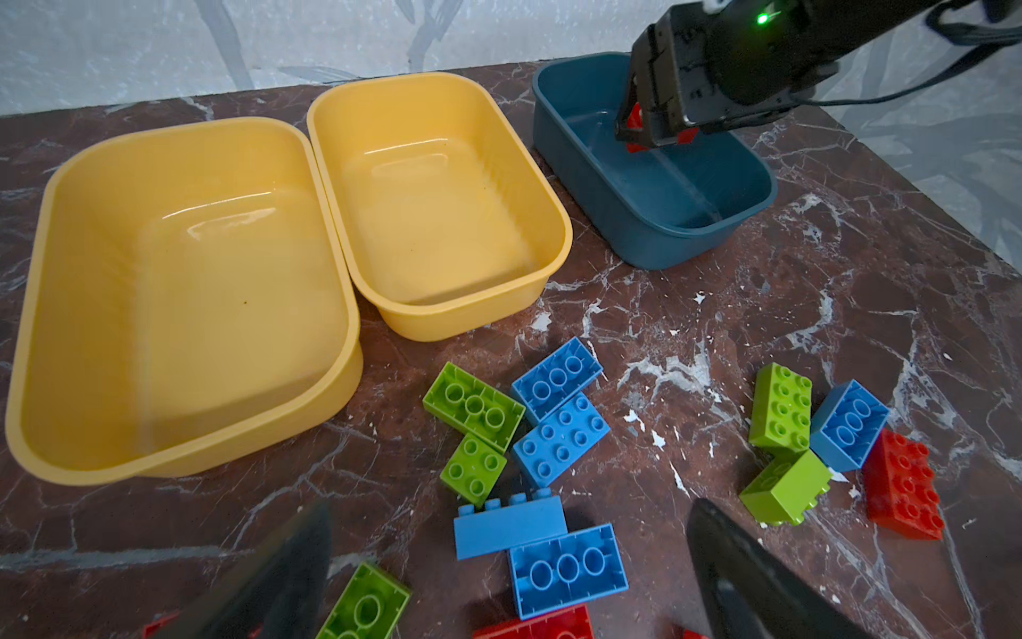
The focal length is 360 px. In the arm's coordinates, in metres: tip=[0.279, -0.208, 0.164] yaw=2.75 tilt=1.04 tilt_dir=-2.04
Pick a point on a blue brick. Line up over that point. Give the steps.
Blue brick: at (566, 571)
Where the gripper would land: (478, 545)
Offset right in the image ≈ 0.053 m
Offset up in the image ≈ -0.012 m
Image right, in the arm's axes = (cos(yaw), sin(yaw)) = (cos(2.75), sin(2.75)) = (-0.924, 0.382)
Image up, in the arm's axes = (-sin(yaw), cos(yaw)) = (-0.382, -0.924)
Move = offset right × image right + offset up × image up = 0.053 × (-0.924, 0.382) + (-0.012) × (-0.382, -0.924) = (-0.044, 0.031) m
New position = tip + move = (0.279, -0.208) + (-0.044, 0.031) = (0.235, -0.177) m
Distance to move = √((-0.044)² + 0.031²) = 0.054 m
Lined up already (within 0.02 m)? 0.054 ≥ 0.02, so no
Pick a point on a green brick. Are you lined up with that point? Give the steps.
Green brick: at (463, 400)
Where the gripper would land: (478, 545)
Offset right in the image ≈ -0.013 m
Offset up in the image ≈ 0.080 m
Image right, in the arm's axes = (cos(yaw), sin(yaw)) = (cos(2.75), sin(2.75)) = (-0.924, 0.382)
Image up, in the arm's axes = (-sin(yaw), cos(yaw)) = (-0.382, -0.924)
Move = offset right × image right + offset up × image up = -0.013 × (-0.924, 0.382) + 0.080 × (-0.382, -0.924) = (-0.019, -0.079) m
New position = tip + move = (0.279, -0.208) + (-0.019, -0.079) = (0.260, -0.287) m
Distance to move = √((-0.019)² + (-0.079)²) = 0.081 m
Lined up (within 0.02 m)? 0.081 ≥ 0.02, so no
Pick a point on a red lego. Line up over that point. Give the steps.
Red lego: at (903, 500)
Where the gripper would land: (478, 545)
Offset right in the image ≈ 0.296 m
Offset up in the image ≈ 0.023 m
Image right, in the arm's axes = (cos(yaw), sin(yaw)) = (cos(2.75), sin(2.75)) = (-0.924, 0.382)
Image up, in the arm's axes = (-sin(yaw), cos(yaw)) = (-0.382, -0.924)
Move = offset right × image right + offset up × image up = 0.296 × (-0.924, 0.382) + 0.023 × (-0.382, -0.924) = (-0.282, 0.092) m
New position = tip + move = (0.279, -0.208) + (-0.282, 0.092) = (-0.003, -0.116) m
Distance to move = √((-0.282)² + 0.092²) = 0.297 m
Lined up already (within 0.02 m)? 0.297 ≥ 0.02, so no
